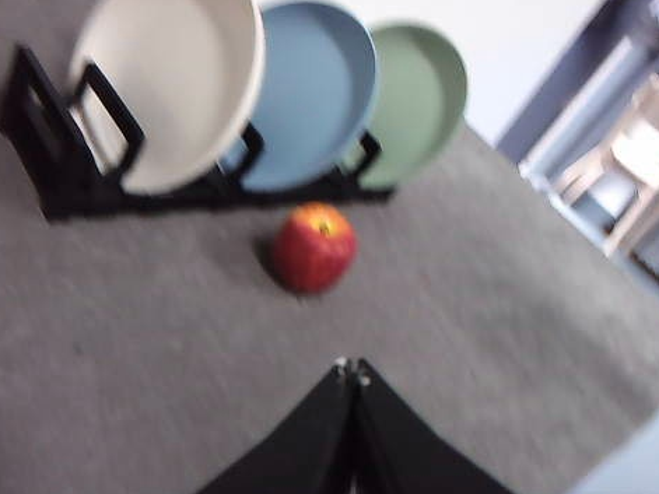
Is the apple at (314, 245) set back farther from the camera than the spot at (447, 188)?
No
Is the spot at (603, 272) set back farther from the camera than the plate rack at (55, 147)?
Yes
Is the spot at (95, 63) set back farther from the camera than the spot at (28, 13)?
No
